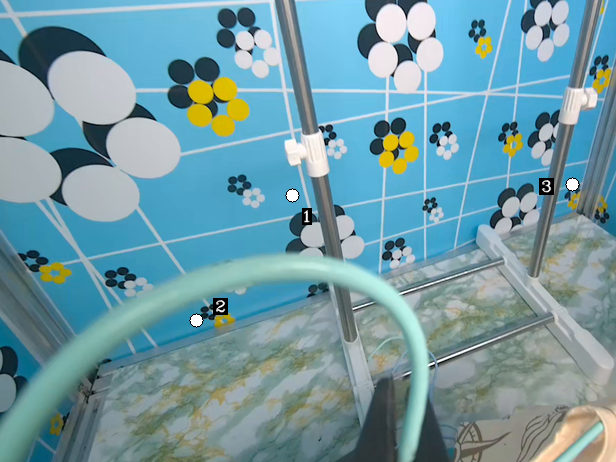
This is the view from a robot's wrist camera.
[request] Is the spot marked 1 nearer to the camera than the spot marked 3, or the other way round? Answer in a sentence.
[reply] Measured from the camera, the closer of the spot marked 3 and the spot marked 1 is the spot marked 1.
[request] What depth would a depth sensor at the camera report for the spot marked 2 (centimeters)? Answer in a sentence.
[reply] The spot marked 2 is at a depth of 79.0 centimetres.
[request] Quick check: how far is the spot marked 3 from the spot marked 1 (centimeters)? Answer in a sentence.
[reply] The estimated distance from the spot marked 1 to the spot marked 3 is 76.1 centimetres.
